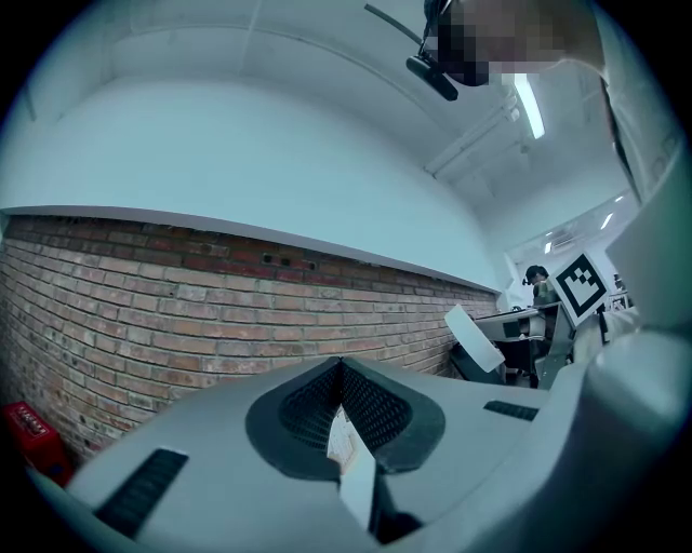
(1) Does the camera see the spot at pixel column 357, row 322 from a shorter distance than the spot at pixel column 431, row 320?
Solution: yes
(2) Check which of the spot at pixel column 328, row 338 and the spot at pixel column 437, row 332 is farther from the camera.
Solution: the spot at pixel column 437, row 332
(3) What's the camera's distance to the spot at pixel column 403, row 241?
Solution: 93.3cm
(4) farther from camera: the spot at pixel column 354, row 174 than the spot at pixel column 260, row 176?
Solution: yes
